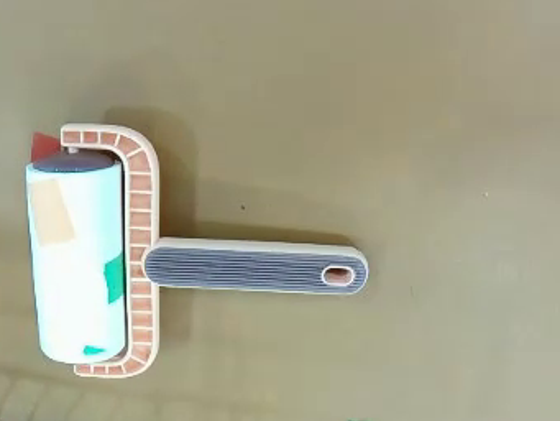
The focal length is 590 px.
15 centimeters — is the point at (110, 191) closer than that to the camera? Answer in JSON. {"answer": false}
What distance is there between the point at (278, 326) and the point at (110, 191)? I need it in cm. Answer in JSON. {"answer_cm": 11.6}
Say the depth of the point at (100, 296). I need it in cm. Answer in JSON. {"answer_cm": 28.2}
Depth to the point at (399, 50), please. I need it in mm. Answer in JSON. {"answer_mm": 277}
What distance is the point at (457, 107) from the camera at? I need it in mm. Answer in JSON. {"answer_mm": 283}
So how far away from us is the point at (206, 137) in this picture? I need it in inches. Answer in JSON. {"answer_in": 11.5}
